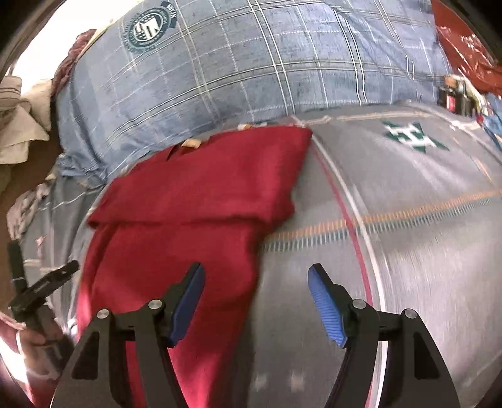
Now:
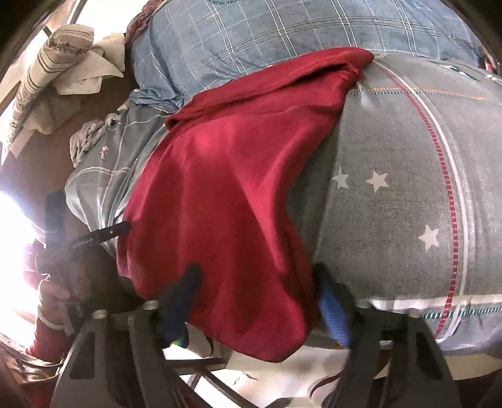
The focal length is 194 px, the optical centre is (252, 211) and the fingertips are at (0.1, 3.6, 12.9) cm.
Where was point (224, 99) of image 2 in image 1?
[133, 218]
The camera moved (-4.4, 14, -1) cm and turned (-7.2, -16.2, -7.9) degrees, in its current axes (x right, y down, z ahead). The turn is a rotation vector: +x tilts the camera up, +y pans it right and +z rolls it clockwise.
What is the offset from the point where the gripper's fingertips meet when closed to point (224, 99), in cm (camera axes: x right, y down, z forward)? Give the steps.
Same point in image 1: (133, 218)
Lens distortion: too large to triangulate
Estimated depth ≈ 27.2 cm
Right of the camera ≈ -4.5 cm
Down from the camera ≈ -17.8 cm
Offset = (right, down, depth) − fingertips = (-4.5, -17.8, 27.2) − (0.1, 3.6, 12.9) = (-4.6, -21.4, 14.3) cm
If I closed now, would that point be between the fingertips? no
